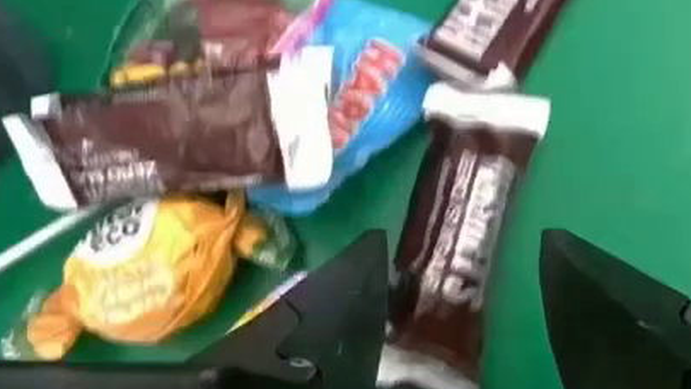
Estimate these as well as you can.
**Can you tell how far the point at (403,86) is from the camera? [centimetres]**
14.7

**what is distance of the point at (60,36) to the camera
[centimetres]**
18.3

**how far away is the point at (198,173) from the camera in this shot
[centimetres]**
12.5

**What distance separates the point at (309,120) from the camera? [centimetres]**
11.9

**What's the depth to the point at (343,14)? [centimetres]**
16.0

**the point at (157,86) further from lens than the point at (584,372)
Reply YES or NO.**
YES

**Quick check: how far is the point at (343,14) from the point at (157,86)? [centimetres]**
5.9

